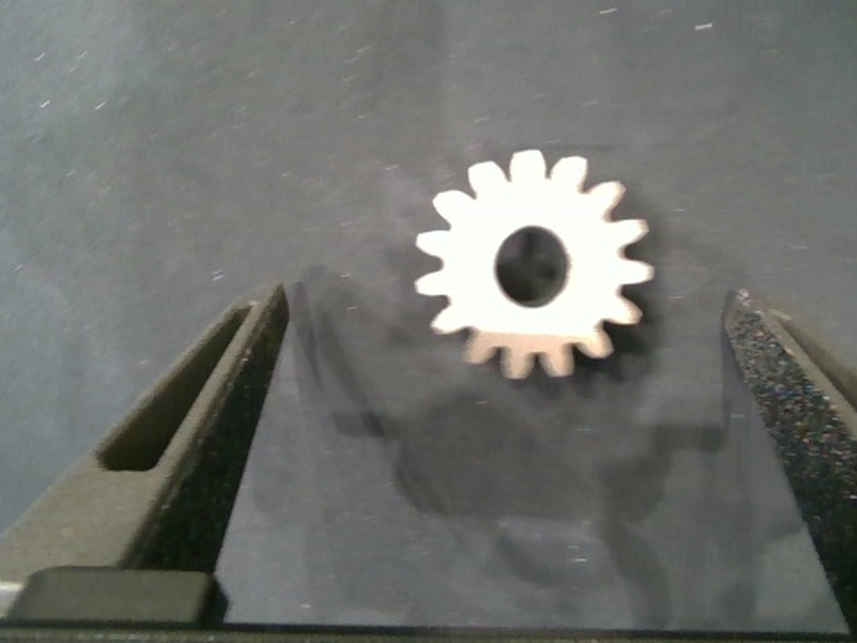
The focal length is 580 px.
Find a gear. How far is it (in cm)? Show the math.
Location: (541, 202)
Opposite edges: (443, 264), (648, 264)
Size in pixels = 648 - 443 = 205 px
True size ~ 3.8 cm
Distance = focal length * true size / size in pixels = 580 * 3.8 / 205 = 10.8 cm
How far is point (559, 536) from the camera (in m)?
0.138
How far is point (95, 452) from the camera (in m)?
0.078
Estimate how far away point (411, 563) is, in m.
0.140
